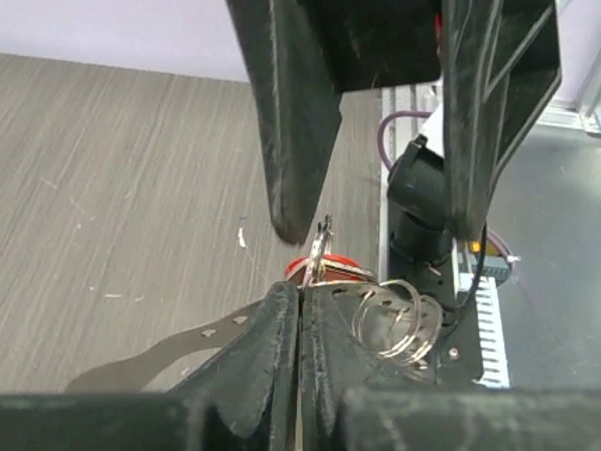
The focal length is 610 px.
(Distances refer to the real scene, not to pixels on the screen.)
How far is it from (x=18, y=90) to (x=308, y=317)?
2.690 feet

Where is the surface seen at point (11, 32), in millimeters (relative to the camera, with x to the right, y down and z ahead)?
(-418, -279, 873)

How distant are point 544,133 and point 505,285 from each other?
11.25 inches

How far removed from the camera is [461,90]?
0.15 m

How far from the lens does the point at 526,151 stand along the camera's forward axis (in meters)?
0.80

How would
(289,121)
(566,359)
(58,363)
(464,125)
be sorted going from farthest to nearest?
(566,359) → (58,363) → (289,121) → (464,125)

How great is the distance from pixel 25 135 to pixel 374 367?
2.515 feet

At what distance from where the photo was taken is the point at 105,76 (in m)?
0.85

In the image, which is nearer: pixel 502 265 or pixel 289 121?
pixel 289 121

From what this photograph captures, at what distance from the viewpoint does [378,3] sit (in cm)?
19.6

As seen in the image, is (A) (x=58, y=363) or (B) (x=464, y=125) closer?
(B) (x=464, y=125)

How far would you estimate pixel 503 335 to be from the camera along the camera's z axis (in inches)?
24.03

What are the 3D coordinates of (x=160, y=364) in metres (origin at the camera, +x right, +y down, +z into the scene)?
(-0.130, 0.130, 0.565)

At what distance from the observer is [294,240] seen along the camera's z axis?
17.3cm

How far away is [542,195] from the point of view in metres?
0.75

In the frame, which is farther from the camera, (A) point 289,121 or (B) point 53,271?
(B) point 53,271

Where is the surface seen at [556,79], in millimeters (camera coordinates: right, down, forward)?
(81, -46, 190)

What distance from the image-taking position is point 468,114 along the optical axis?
147 millimetres

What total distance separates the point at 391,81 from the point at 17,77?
762 mm

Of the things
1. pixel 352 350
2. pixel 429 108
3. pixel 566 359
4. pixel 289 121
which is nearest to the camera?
pixel 352 350

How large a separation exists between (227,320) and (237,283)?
0.05m

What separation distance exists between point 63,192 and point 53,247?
8.0 cm

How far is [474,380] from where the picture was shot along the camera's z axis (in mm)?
573
